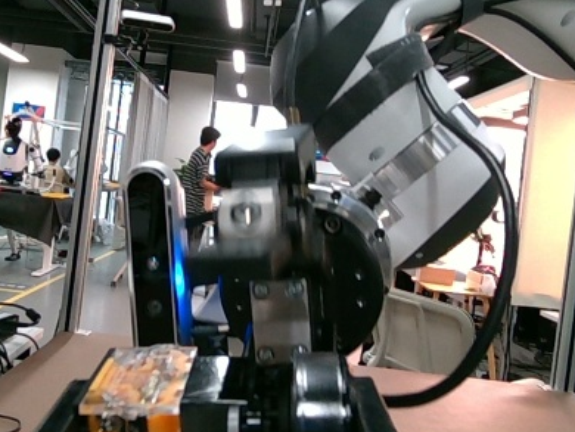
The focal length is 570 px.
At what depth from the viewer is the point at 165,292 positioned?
0.22m

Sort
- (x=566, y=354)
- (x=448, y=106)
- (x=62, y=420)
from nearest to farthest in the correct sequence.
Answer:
1. (x=62, y=420)
2. (x=448, y=106)
3. (x=566, y=354)

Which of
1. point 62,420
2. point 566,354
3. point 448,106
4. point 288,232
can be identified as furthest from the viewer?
point 566,354

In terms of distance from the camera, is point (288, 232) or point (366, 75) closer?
point (288, 232)

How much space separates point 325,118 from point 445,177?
8.5 cm

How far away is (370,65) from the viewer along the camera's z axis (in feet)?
1.21

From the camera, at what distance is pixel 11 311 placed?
4.473ft

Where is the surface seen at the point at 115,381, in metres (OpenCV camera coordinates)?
(-0.043, 0.041, 0.142)

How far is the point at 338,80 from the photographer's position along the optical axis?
1.215 feet

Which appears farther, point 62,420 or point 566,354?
point 566,354

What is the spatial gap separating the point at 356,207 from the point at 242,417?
0.539 feet

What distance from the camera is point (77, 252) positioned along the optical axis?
1.38 m

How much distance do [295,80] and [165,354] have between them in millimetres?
265

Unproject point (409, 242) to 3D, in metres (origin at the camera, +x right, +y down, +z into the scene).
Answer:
(0.075, 0.016, 0.360)

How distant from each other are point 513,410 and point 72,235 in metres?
1.08

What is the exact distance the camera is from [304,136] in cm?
22.2

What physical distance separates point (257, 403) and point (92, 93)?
1350 mm

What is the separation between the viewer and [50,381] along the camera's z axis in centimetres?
104.3

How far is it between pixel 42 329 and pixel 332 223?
4.386ft

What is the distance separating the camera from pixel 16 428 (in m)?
0.84

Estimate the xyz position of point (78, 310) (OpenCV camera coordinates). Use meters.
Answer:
(-0.519, 0.233, 1.405)

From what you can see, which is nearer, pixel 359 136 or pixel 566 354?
pixel 359 136

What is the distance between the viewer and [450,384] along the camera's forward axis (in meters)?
0.40
